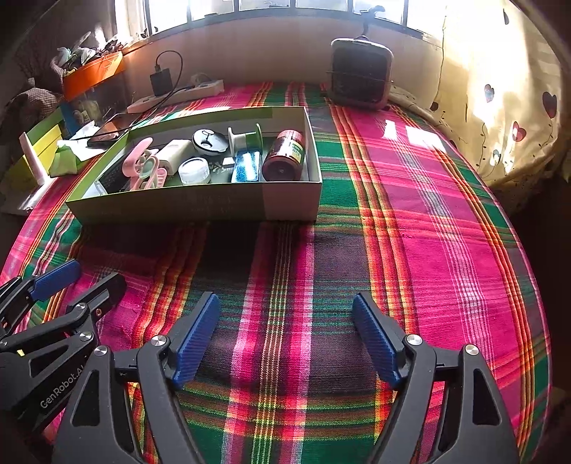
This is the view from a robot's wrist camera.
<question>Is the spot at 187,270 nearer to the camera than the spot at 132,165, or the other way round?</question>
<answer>The spot at 187,270, I think.</answer>
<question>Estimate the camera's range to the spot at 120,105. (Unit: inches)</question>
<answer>Its depth is about 18.1 inches.</answer>
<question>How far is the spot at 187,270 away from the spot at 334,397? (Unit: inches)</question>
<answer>approx 4.6 inches</answer>
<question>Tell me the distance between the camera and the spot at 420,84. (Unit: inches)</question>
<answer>Close to 14.9 inches.</answer>
